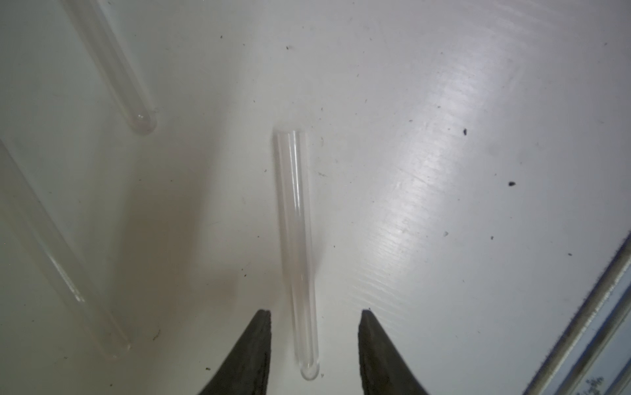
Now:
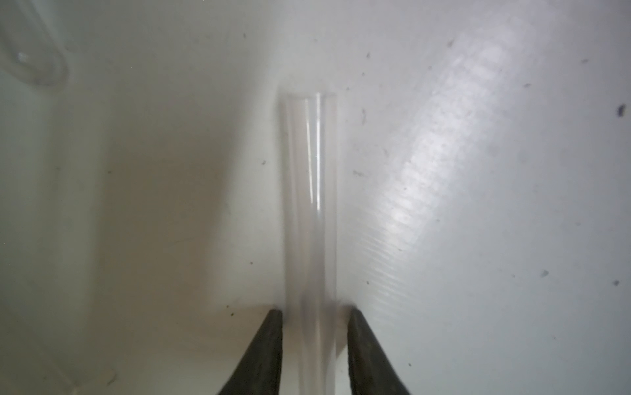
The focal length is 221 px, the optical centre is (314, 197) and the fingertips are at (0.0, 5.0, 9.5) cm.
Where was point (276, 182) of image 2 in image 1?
[273, 182]
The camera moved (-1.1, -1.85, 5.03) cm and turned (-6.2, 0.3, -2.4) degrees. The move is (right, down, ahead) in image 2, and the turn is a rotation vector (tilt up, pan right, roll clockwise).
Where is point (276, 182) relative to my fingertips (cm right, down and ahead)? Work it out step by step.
Same point in image 1: (273, 182)
Lens distortion: small
Without the rotation = (273, 182) rotated by (6.2, -0.3, 2.4) degrees = (272, 156)
Parallax in y = 156 − 182 = -26 px
Pixels from centre = 156 − 197 = -41 px
Depth = (focal length × move down − pixels from centre × move ahead) / parallax = (221 × (-1.85) − (-41) × 5.03) / (-26) = (-408.85 − (-206.23)) / (-26) = -202.62 / (-26) = 7.8 cm
Right of the camera = (x − centre x) × depth / focal length = (276 − 314) × 7.8 / 221 = -1.3 cm
Down from the camera = (y − centre y) × depth / focal length = (182 − 197) × 7.8 / 221 = -0.5 cm
Offset = (right, down, depth) − fingertips = (-1.3, -0.5, 7.8) − (0.0, 5.0, 9.5) = (-1.3, -5.5, -1.7) cm
Is that point where the fingertips would close? no
